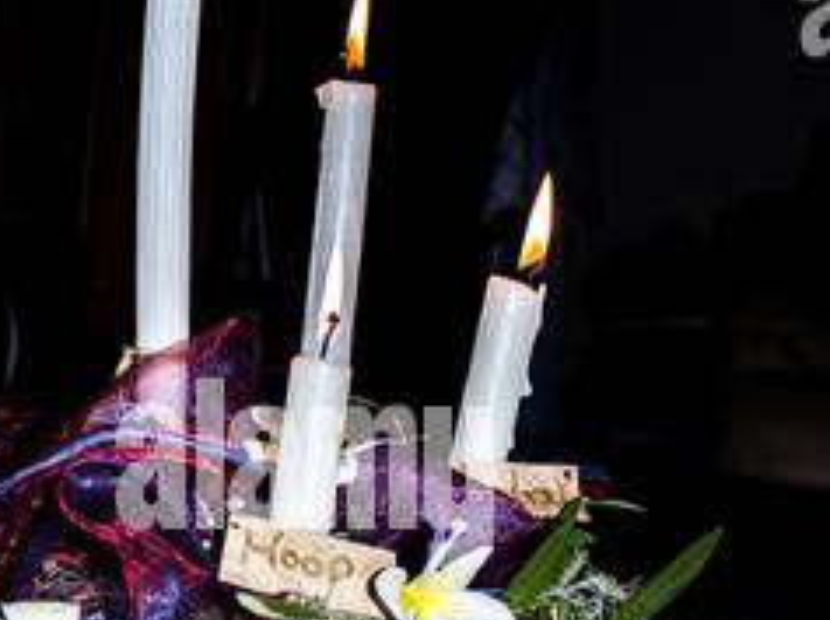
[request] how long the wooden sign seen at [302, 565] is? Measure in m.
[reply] 0.061 meters
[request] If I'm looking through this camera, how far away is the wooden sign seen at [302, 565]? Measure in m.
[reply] 0.539 meters
